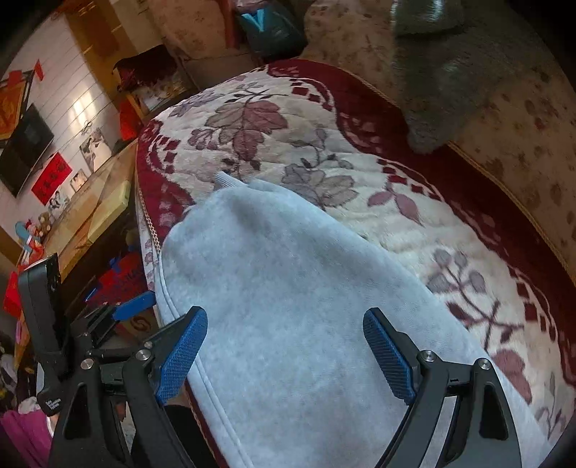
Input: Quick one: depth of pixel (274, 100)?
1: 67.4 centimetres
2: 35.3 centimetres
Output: 2
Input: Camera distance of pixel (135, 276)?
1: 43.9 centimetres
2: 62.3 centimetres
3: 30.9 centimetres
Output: 1
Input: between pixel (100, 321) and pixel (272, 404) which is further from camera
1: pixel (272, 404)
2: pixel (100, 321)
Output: 2
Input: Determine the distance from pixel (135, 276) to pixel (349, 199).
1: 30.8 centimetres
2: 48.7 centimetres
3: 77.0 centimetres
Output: 2
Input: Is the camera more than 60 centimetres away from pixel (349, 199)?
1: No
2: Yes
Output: 1
